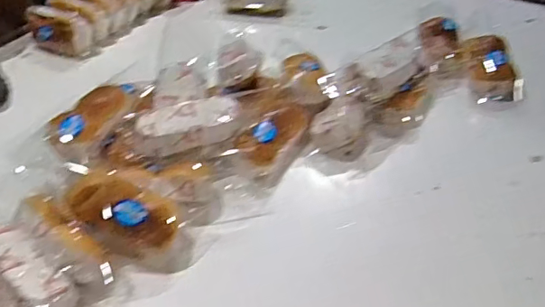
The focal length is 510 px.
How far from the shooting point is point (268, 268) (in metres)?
0.628

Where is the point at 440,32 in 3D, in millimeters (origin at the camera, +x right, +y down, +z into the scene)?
(297, -215, 897)

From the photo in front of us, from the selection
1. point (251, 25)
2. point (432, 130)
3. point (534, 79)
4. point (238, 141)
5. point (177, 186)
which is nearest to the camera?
point (177, 186)

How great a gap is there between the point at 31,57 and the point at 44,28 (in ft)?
0.201

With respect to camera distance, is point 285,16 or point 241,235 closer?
point 241,235

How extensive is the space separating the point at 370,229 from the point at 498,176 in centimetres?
20.8

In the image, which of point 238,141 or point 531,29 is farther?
point 531,29

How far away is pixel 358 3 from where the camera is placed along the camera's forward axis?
1.082 metres

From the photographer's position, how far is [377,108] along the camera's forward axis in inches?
30.42

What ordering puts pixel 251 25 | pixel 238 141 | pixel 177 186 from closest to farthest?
pixel 177 186
pixel 238 141
pixel 251 25

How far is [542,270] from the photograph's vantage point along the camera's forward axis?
0.618 metres

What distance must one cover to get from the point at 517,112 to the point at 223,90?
1.558 feet

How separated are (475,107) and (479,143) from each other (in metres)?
0.080

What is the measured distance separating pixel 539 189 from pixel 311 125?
32.3 cm

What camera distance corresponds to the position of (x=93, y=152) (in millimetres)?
661

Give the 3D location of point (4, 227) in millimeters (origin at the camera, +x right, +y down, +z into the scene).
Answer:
(-311, 86, 587)

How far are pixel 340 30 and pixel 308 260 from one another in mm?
540

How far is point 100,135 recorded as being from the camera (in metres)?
0.687

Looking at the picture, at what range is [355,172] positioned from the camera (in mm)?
726

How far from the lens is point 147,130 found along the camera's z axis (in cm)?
66.0

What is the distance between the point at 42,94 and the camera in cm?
87.5

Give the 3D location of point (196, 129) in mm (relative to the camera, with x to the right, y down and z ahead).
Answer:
(-101, -32, 674)
